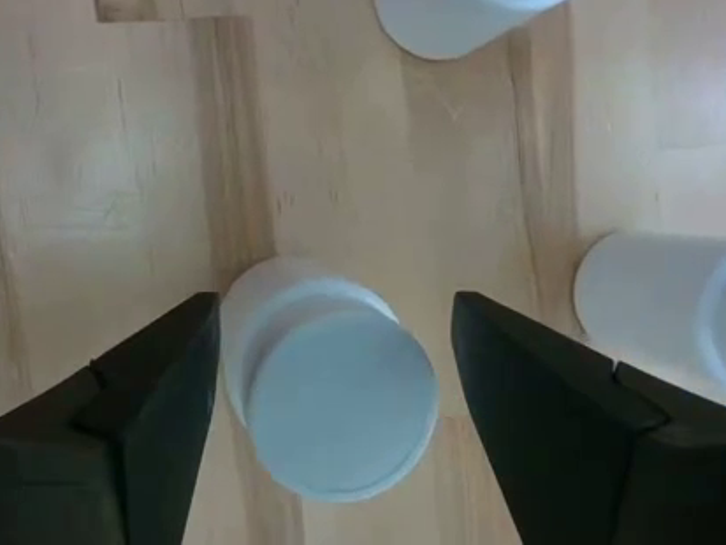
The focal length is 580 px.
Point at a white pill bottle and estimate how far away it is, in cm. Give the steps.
Pixel: (326, 378)
Edge pixels: (237, 419), (410, 333)
Span in pixels = sqrt((410 - 237)**2 + (419 - 333)**2) = 193 px
Real span ~ 3.3 cm
Depth = focal length * real span / span in pixels = 580 * 3.3 / 193 = 9.9 cm
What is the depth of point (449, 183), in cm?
17.9
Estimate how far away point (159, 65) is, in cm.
16.3
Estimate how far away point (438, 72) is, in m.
0.178
